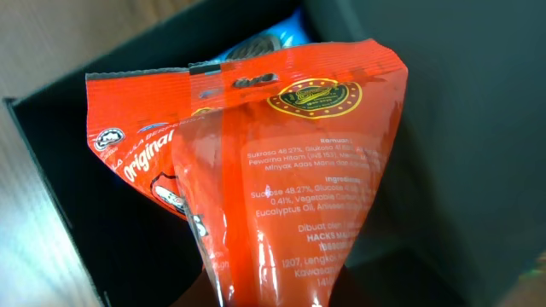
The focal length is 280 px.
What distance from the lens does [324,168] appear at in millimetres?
68

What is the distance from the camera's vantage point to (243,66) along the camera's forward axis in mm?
103

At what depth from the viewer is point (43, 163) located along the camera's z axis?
0.500 ft

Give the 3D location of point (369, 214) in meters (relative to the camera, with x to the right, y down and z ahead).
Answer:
(0.076, 0.047, 0.210)

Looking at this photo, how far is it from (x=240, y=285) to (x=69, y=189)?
0.150 m

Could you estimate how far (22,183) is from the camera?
0.243 meters

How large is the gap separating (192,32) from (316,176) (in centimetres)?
13.1

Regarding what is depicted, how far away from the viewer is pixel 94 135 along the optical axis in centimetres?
9.0

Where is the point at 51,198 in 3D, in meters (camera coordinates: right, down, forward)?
(-0.121, 0.025, 0.152)

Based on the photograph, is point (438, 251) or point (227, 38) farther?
point (438, 251)

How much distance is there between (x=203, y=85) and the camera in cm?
9.8

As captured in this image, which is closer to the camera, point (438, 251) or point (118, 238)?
point (118, 238)

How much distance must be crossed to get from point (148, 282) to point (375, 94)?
18.8 centimetres

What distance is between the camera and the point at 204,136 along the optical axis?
76 mm

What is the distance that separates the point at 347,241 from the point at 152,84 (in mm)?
82

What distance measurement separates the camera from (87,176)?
0.178m

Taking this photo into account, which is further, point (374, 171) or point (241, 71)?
point (241, 71)

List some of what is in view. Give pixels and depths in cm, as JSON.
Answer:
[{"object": "Oreo packet", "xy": [273, 38], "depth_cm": 16.5}, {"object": "container", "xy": [51, 170], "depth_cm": 15.5}, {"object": "red packet", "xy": [281, 162], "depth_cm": 6.8}]
